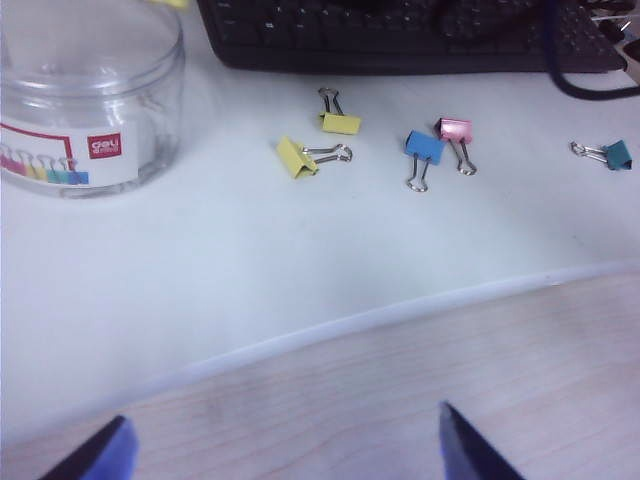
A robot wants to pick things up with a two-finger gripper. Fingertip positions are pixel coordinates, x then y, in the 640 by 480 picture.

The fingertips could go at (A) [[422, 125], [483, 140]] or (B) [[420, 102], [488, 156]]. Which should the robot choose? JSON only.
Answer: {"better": "A", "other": "slips"}

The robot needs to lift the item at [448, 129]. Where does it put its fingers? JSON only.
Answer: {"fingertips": [[425, 127], [481, 139]]}

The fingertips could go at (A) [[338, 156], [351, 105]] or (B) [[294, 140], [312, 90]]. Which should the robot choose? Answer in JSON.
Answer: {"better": "A", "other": "misses"}

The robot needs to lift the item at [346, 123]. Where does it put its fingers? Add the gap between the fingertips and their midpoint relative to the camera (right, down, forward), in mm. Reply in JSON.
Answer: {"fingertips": [[330, 144], [344, 110]], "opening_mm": 41, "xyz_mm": [6, -78, 308]}

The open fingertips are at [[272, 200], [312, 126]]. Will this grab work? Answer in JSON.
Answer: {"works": false, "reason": "slips"}

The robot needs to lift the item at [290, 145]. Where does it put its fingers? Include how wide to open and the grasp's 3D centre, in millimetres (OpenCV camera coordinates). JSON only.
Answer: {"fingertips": [[283, 130], [308, 191]], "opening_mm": 51, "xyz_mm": [-20, -50, 278]}

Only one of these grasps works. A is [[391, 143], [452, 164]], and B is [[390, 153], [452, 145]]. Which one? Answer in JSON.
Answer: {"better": "A", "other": "slips"}

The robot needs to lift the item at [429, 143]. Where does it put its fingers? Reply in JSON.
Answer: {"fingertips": [[391, 135], [453, 163]]}

